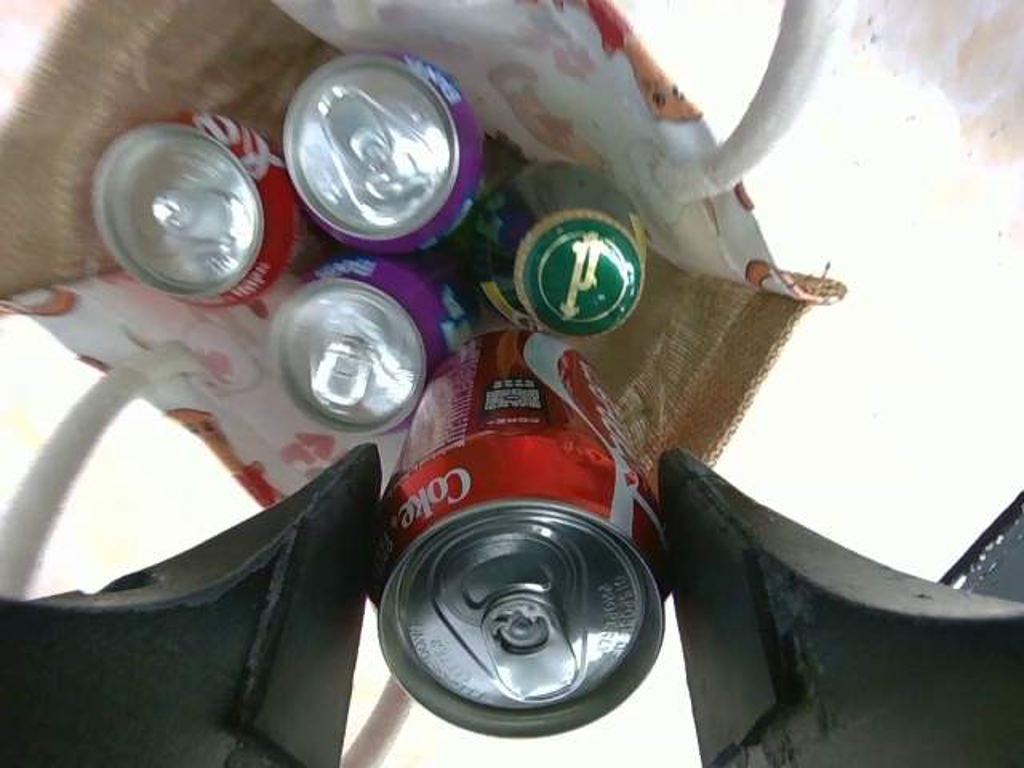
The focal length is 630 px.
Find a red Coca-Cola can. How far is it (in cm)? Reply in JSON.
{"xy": [520, 552], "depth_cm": 11.3}
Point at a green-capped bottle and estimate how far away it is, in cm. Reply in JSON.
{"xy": [560, 252], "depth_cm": 13.1}
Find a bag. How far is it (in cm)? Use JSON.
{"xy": [119, 64], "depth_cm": 17.3}
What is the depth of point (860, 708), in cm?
6.1
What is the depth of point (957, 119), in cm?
29.1
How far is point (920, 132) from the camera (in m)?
0.29
